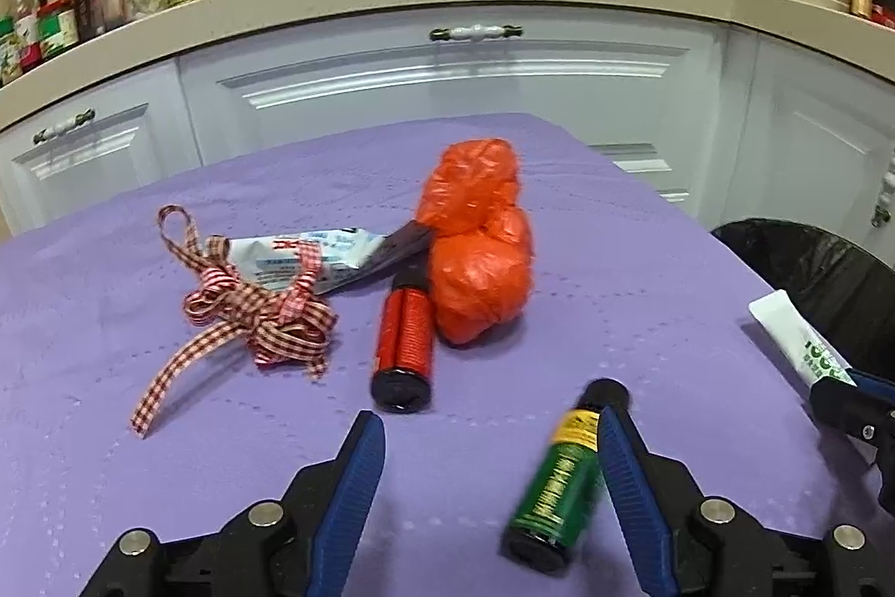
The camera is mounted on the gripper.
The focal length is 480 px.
in this photo, which way does the orange plastic bag at column 481, row 259 have to slide to end up at the red checked ribbon at column 287, row 325: right or left? -> Left
In terms of width, is the small dark bottle at column 407, row 322 smaller than 40 mm? -> Yes
if the fingers only open to 21 mm, is the orange plastic bag at column 481, row 259 too wide for them? -> Yes
Looking through the camera, how would the orange plastic bag at column 481, row 259 have to move, left/right, up/down and forward/back, to end up at the small dark bottle at column 407, row 322? [mm] -> Left: 29 mm / down: 25 mm / back: 0 mm
